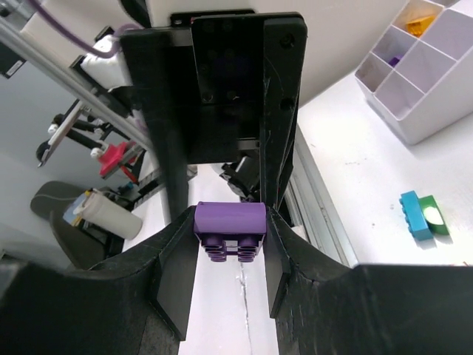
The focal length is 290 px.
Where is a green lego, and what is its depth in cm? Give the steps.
Pixel: (431, 211)
Opposite edges: (425, 197), (440, 233)
Size in pixels = sqrt((440 - 425)^2 + (233 - 197)^2) = 39 px
Real size: about 5.2 cm
Distance = focal length * real size / size in pixels = 290 * 5.2 / 39 = 38.7 cm
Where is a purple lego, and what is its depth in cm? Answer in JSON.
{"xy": [229, 228], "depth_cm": 12.4}
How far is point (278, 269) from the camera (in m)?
0.072
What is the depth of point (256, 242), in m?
0.131
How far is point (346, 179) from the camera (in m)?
0.548
